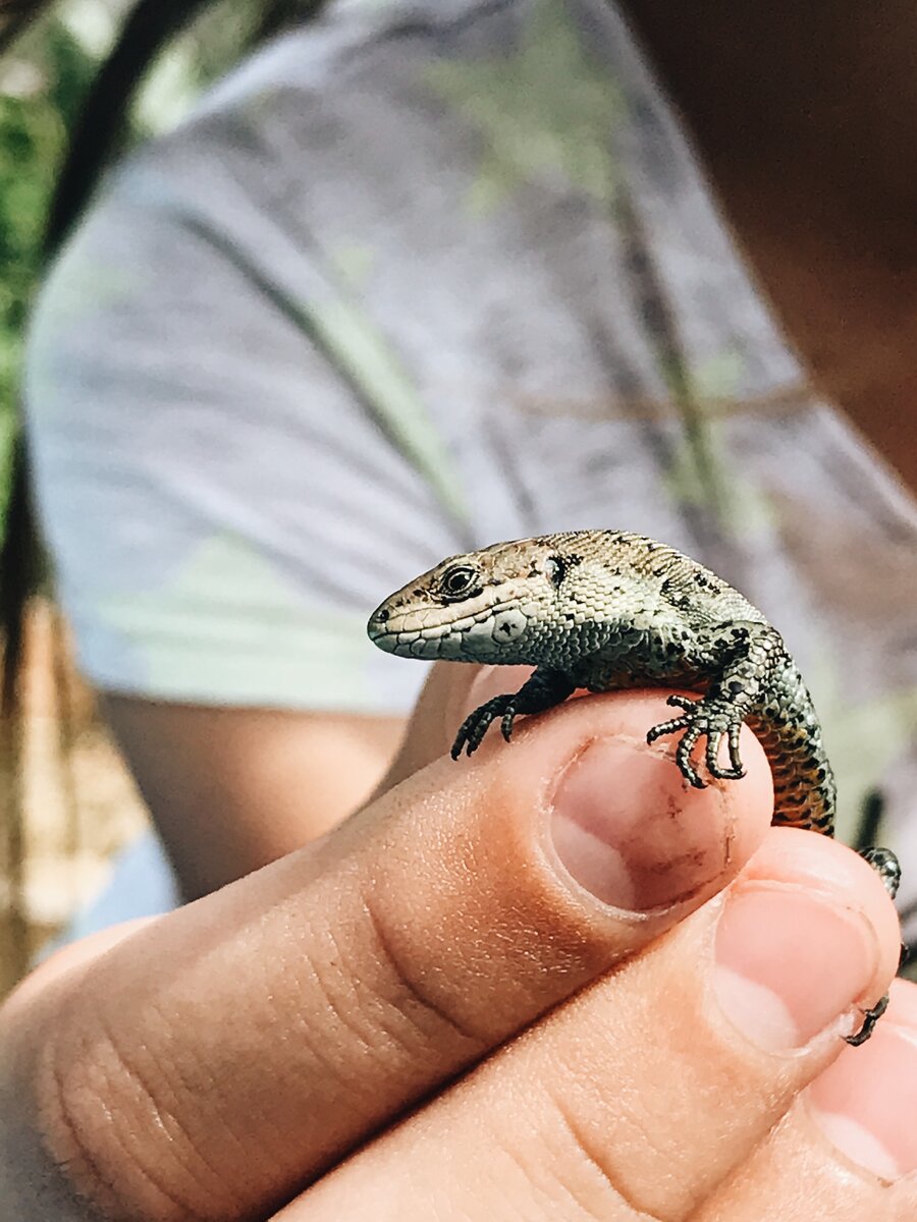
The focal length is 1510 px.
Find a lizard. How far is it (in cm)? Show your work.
Position in the image: (624, 648)
Edge pixels: (436, 567), (895, 856)
Apparent span = √((895 − 436)² + (856 − 567)²) = 542 px
Real span ≈ 3.3 cm
Distance = focal length × real span ÷ apparent span = 1510 × 3.3 ÷ 542 = 9.2 cm
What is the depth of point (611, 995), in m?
0.086
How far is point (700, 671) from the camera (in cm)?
9.0
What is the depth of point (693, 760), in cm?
8.3
